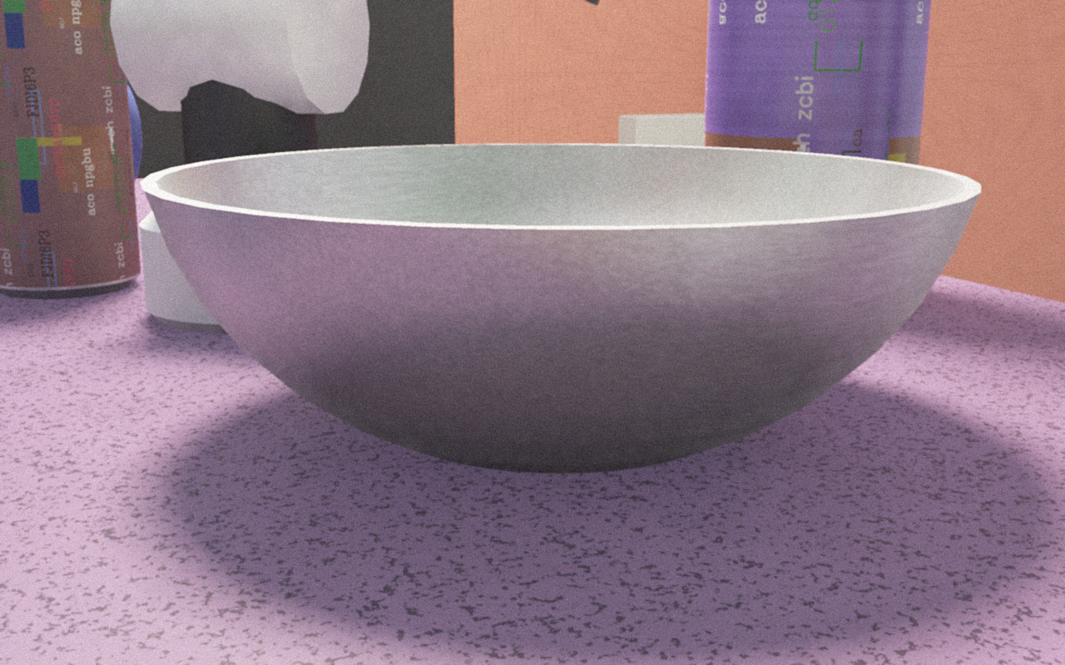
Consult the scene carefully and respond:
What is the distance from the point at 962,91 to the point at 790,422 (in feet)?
11.111

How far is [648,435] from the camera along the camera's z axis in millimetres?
219

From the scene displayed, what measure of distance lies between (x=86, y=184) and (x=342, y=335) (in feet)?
0.804

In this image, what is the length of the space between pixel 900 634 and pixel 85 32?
13.37 inches

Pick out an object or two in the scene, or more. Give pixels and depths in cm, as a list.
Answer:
- bowl [560, 301]: 18.9 cm

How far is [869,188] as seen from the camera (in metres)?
0.302

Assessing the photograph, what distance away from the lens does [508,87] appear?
120.88 inches

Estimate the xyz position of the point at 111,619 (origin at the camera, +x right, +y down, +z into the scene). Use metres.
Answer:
(-0.064, 0.044, 0.181)

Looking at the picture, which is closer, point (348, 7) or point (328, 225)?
point (328, 225)

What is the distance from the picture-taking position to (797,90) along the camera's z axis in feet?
1.279

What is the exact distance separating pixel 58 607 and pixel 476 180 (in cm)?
19.8

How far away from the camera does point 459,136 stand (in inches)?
120.81

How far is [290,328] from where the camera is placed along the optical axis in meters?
0.212

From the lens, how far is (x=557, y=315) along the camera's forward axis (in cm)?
19.1

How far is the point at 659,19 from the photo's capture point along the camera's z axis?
3.125 m

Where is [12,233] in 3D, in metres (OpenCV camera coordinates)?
(-0.180, -0.034, 0.410)

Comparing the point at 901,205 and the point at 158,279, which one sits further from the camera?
the point at 158,279
